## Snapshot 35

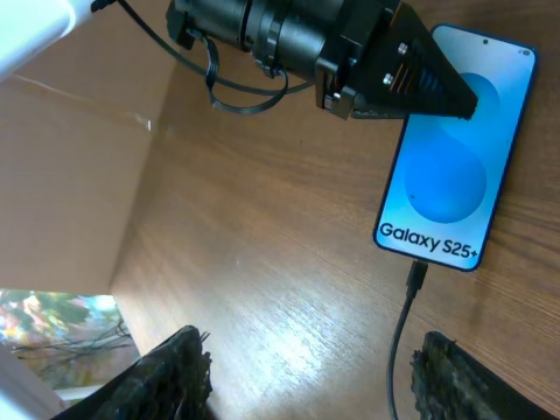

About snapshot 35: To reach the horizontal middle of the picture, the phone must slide left.
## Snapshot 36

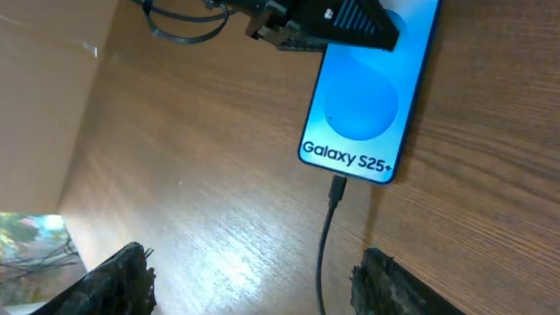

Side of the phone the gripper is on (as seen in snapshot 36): left
